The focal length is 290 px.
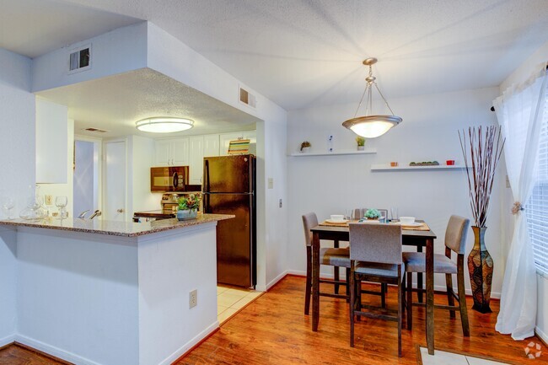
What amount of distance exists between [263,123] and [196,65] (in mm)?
1306

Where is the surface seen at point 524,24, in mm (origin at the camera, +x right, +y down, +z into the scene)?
(1711, -1081, 1973)

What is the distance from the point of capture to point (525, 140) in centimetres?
248

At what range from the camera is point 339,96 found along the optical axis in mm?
3559

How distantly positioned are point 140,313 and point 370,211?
2201 millimetres

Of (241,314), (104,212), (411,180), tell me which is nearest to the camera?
(241,314)

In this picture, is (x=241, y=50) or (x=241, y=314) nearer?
(x=241, y=50)

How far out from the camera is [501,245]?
3.19 m

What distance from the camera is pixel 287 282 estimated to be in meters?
3.86

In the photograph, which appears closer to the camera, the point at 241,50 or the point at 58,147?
the point at 241,50

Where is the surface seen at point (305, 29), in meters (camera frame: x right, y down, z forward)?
(0.22, -1.07, 2.01)

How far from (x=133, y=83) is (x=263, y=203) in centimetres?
196

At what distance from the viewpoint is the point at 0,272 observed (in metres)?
2.35

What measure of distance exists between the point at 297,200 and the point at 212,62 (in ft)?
7.37

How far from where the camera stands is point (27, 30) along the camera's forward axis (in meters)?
2.02

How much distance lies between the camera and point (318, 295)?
8.43ft

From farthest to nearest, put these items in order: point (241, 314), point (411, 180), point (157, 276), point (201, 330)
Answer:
point (411, 180)
point (241, 314)
point (201, 330)
point (157, 276)

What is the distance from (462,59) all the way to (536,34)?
1.65 feet

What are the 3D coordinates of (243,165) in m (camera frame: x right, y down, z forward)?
(-0.37, -0.20, 3.51)

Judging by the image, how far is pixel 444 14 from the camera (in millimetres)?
1850

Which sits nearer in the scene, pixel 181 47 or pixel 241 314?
pixel 181 47

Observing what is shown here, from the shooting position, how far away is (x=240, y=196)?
3.56 metres

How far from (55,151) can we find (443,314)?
404cm
